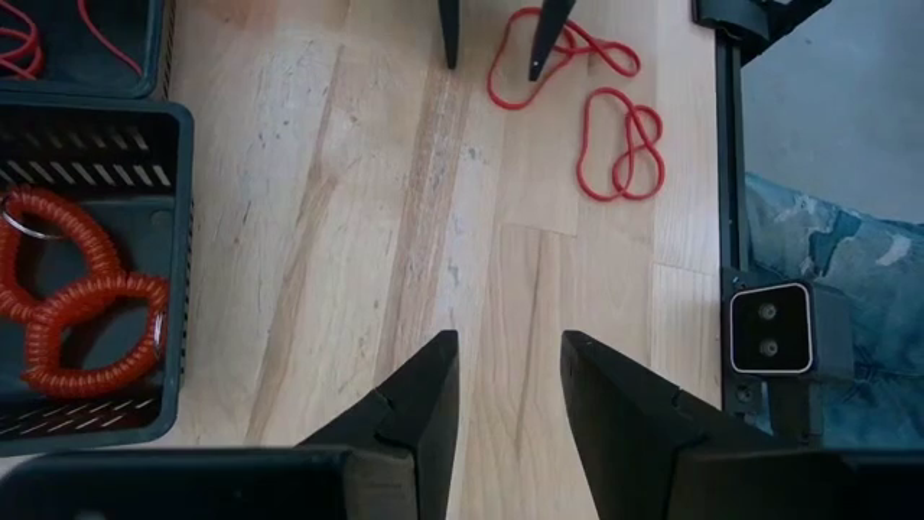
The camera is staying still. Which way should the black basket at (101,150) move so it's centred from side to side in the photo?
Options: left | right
right
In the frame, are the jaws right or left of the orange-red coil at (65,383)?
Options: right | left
right
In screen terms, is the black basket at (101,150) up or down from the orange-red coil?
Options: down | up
up
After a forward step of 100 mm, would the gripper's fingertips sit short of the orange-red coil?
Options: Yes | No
No
